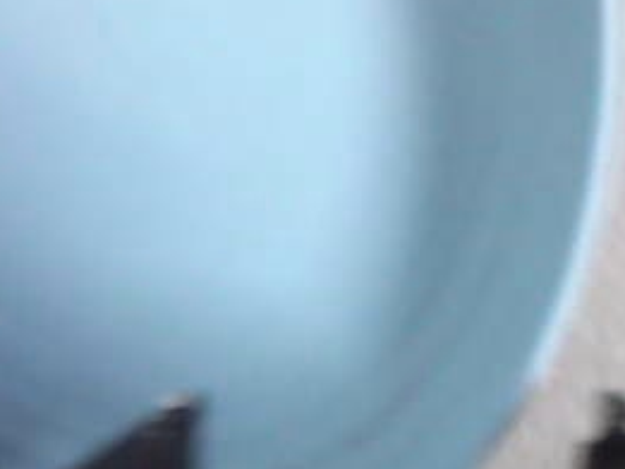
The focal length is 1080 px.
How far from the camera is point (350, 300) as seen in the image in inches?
7.17

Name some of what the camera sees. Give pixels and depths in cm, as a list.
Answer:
- blue plate [118,46]: 20.2 cm

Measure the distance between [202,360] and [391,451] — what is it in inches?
1.76

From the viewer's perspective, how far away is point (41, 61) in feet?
0.680

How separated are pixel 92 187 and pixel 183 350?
3.5 centimetres

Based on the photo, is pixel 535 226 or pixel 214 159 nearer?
pixel 535 226

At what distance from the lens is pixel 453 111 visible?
6.83 inches

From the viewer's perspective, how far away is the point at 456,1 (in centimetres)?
17.3

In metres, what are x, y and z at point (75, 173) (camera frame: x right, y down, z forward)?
(-0.044, -0.011, 0.206)

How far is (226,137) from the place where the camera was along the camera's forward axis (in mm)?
195

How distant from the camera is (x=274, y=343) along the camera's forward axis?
188 millimetres

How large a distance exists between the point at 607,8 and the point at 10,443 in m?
0.124

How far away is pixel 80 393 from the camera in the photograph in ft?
0.658

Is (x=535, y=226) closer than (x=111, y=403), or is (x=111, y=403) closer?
(x=535, y=226)

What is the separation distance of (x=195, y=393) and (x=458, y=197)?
6.0cm

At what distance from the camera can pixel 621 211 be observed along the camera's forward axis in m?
0.356

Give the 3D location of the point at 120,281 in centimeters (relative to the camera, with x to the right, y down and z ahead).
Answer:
(-3.5, 0.9, 20.3)
